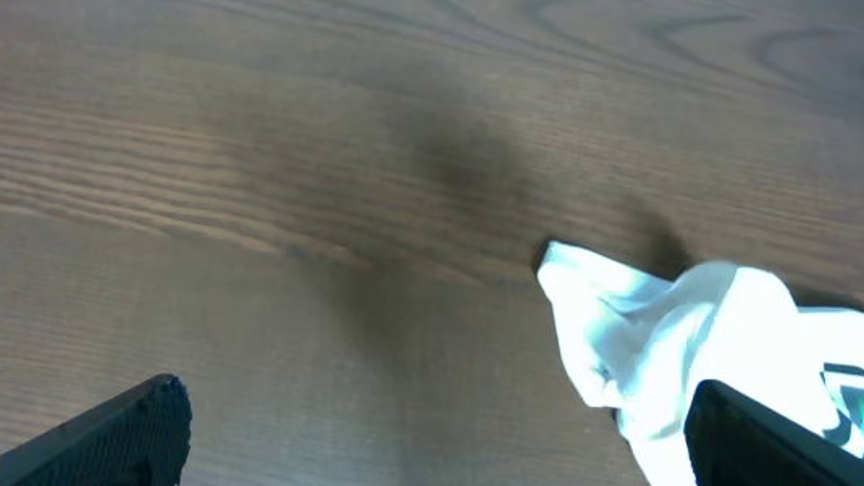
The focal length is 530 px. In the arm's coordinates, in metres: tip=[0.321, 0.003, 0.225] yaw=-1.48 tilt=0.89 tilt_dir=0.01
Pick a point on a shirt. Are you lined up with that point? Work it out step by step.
Shirt: pixel (669, 331)
Spot straight below the gripper: (391, 442)
Offset right in the image ≈ 0.135 m
Offset up in the image ≈ 0.049 m
Image right, in the arm's axes = (cos(yaw), sin(yaw)) = (cos(-1.48), sin(-1.48)) = (0.091, -0.996)
Image up, in the arm's axes = (-sin(yaw), cos(yaw)) = (0.996, 0.091)
Move = offset right * image right + offset up * image up = 0.135 * (0.091, -0.996) + 0.049 * (0.996, 0.091) = (0.061, -0.130) m
New position = tip + move = (0.321, 0.003) + (0.061, -0.130) = (0.382, -0.127) m
Distance to move = sqrt(0.061^2 + (-0.130)^2) = 0.144 m
Lined up (within 0.02 m)? 0.144 >= 0.02, so no
